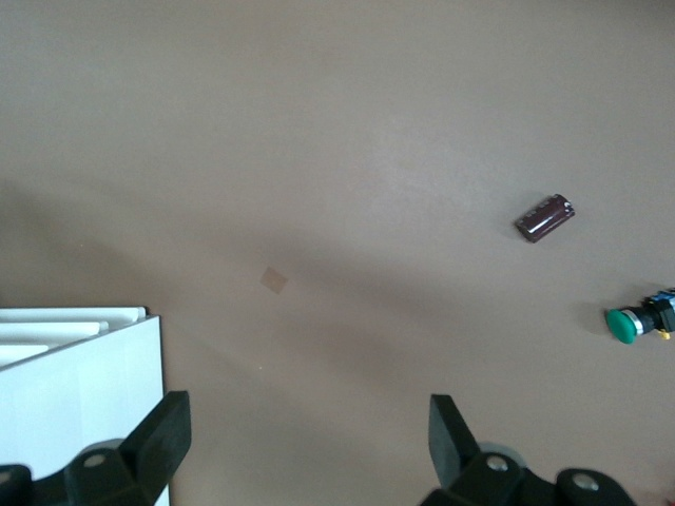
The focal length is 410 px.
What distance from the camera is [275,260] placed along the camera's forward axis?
19.93 inches

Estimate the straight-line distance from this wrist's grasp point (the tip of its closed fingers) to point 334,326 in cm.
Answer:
33.9

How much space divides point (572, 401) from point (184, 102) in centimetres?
58.5

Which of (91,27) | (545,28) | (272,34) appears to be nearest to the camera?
(545,28)

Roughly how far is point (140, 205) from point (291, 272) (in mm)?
219

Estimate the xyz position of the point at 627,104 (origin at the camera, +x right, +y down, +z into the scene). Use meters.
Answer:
(0.303, -0.158, 0.426)

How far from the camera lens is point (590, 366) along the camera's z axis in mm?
458

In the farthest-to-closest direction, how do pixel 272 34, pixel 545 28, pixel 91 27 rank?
pixel 91 27, pixel 272 34, pixel 545 28

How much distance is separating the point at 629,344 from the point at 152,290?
0.566 meters

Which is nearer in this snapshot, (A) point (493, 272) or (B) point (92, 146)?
(A) point (493, 272)

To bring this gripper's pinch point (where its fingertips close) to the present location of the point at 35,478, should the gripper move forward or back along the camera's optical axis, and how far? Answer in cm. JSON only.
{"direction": "forward", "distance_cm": 18.7}

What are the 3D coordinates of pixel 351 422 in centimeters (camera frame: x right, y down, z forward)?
(1.4, 21.0, 51.1)

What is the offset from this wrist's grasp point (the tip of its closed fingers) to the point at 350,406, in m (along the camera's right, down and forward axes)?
(0.024, 0.130, 0.345)

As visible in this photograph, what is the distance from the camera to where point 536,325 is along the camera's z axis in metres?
0.463

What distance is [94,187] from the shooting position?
53.7 cm

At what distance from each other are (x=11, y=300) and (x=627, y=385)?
0.804 meters

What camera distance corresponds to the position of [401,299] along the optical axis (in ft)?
1.592

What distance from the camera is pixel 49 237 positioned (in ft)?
1.823

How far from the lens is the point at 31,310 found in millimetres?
534

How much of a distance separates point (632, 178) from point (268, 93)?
0.417m

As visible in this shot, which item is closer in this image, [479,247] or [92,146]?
[479,247]

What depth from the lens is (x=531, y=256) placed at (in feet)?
1.498

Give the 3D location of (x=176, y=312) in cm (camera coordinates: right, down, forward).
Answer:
(-21.5, 7.6, 53.5)

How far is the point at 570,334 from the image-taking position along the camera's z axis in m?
0.458

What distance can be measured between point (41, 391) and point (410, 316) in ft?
1.228

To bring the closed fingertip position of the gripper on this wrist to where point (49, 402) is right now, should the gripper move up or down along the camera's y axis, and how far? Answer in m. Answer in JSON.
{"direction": "down", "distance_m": 0.074}
